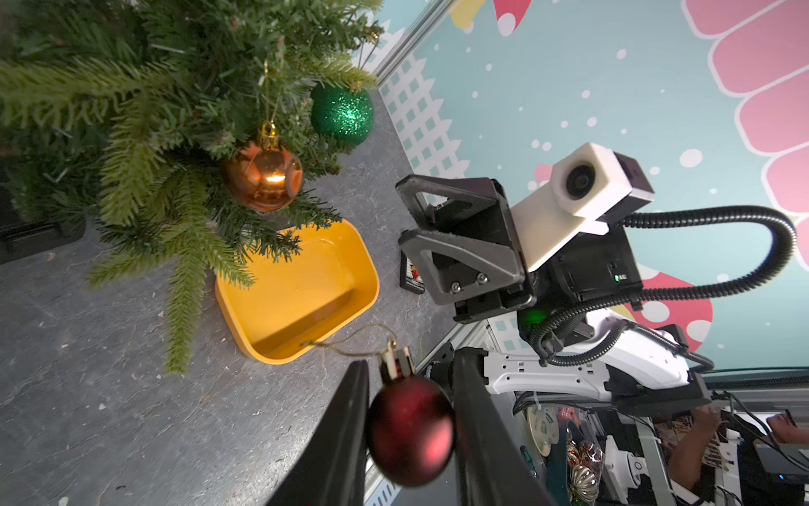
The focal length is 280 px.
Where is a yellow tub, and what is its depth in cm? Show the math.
Location: (307, 294)
Opposite edges: (231, 331), (369, 254)
Span in the image = √((369 - 231)² + (331 - 254)²) = 158 px
Real span ≈ 26.2 cm
Distance from the camera = focal length · real span / span in the image = 280 · 26.2 / 158 = 46.4 cm
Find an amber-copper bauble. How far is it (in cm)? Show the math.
Location: (265, 173)
Opposite edges: (236, 199), (294, 154)
Span in the image = √((294 - 236)² + (199 - 154)²) = 73 px
Real span ≈ 4.5 cm
Distance from the camera = focal length · real span / span in the image = 280 · 4.5 / 73 = 17.3 cm
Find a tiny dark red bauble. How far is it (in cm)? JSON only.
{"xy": [411, 415], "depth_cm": 8.0}
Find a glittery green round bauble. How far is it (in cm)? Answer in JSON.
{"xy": [341, 109], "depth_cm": 22.8}
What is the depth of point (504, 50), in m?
0.699
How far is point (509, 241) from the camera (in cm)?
20.0
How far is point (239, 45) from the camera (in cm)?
15.2
